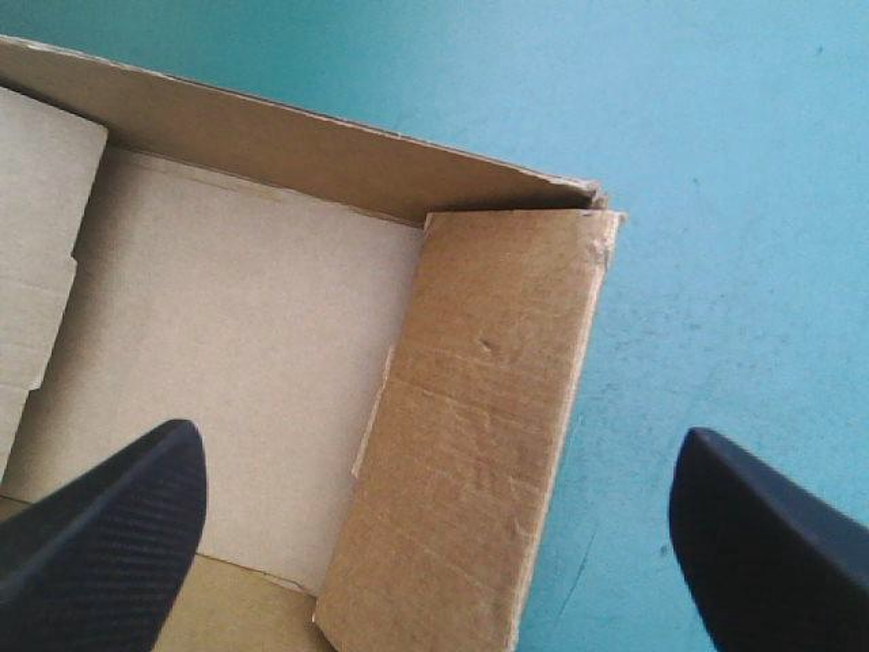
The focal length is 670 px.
What's the forward offset of the box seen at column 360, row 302 from the fingertips along the tool axis?
Around 200 mm to go.
Does reaching the box mean moving the hand left or right?
I'd say left.
